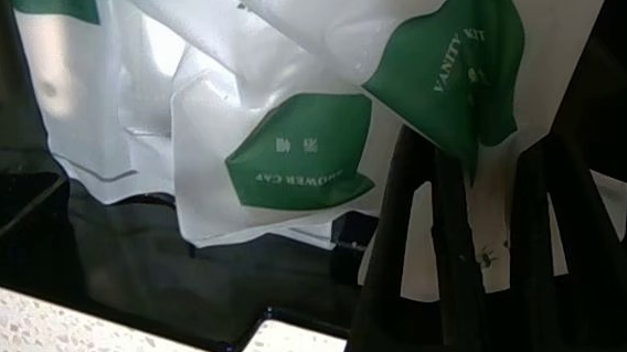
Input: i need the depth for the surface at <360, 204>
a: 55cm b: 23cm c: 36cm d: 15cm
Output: d
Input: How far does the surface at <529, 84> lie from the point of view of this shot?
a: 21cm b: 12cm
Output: b
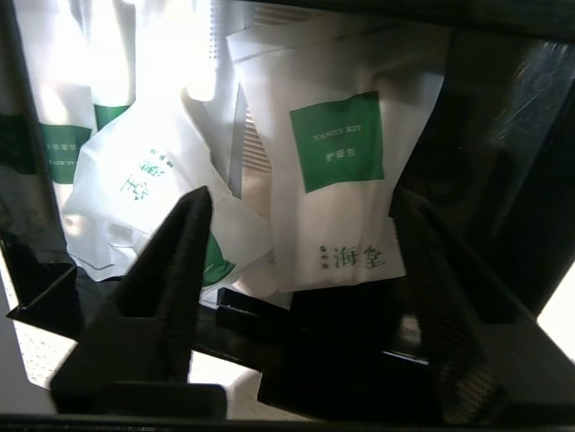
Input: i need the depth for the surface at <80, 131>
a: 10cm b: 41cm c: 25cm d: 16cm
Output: d
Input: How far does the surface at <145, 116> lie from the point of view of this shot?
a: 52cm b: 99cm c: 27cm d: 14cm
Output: d
